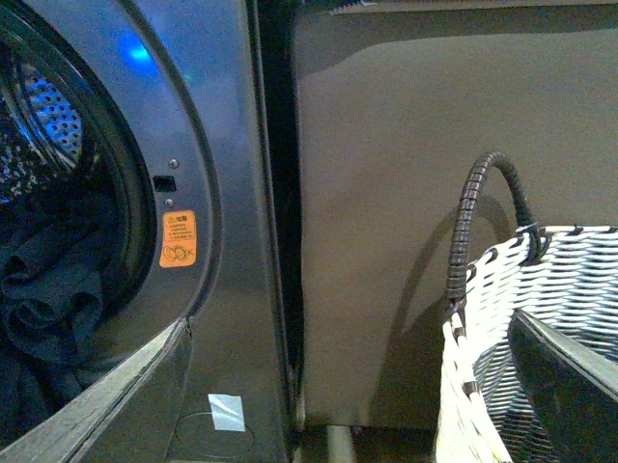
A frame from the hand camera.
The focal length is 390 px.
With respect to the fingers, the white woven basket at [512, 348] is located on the right.
